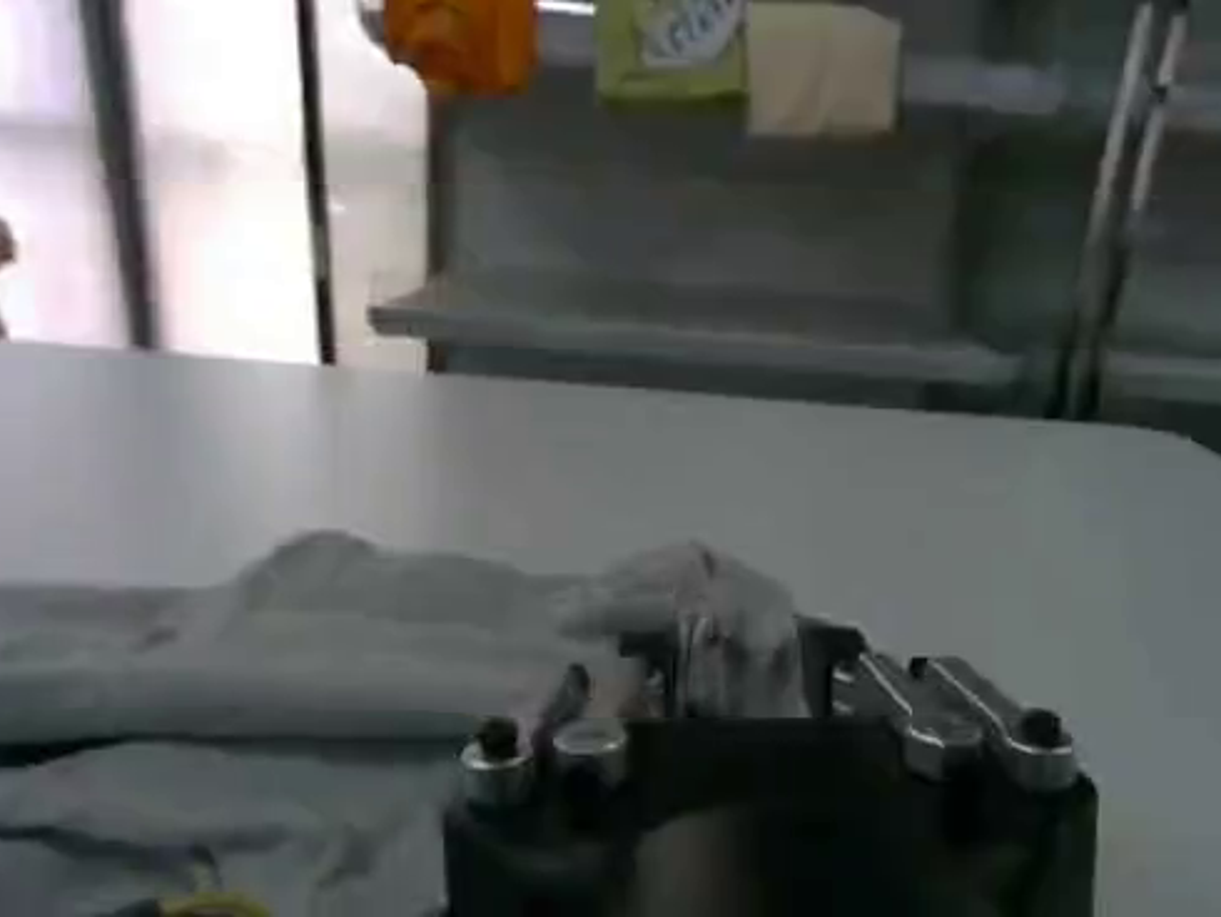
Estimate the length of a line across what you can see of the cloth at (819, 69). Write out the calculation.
Physical size ≈ 18.9 cm
Edges: (748, 69), (898, 69)
Apparent size = 898 - 748 = 150 px
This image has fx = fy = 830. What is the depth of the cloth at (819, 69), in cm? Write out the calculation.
Depth = focal length * physical size / apparent size = 830 * 18.9 / 150 = 104.6 cm
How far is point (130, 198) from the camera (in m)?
1.629
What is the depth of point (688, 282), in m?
1.465
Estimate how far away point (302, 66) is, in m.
0.920
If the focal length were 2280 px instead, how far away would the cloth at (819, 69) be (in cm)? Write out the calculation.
Depth = focal length * physical size / apparent size = 2280 * 18.9 / 150 = 287.3 cm
